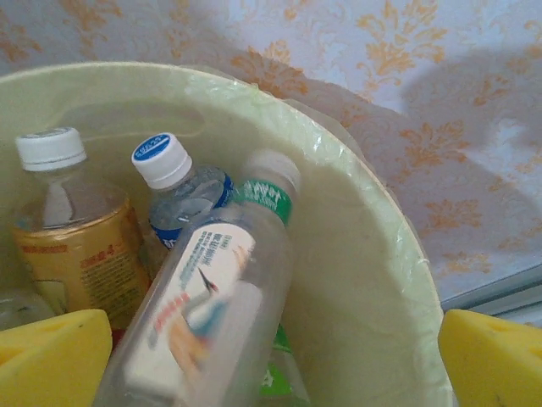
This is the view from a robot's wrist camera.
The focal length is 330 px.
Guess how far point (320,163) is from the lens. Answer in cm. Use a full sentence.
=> Point (320,163) sits 21 centimetres from the camera.
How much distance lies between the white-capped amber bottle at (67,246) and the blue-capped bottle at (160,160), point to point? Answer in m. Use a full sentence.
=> In the real scene, the white-capped amber bottle at (67,246) and the blue-capped bottle at (160,160) are separated by 0.07 metres, point to point.
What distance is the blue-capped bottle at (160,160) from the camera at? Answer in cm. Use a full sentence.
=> From where the picture was taken, the blue-capped bottle at (160,160) is about 18 centimetres away.
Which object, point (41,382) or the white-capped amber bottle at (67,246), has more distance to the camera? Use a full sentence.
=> Of point (41,382) and the white-capped amber bottle at (67,246), the one sitting further away is the white-capped amber bottle at (67,246).
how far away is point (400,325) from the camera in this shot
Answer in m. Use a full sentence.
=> The camera is separated from point (400,325) by 0.18 metres.
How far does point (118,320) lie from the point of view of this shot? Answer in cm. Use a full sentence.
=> The distance between the lens and point (118,320) is 21 centimetres.
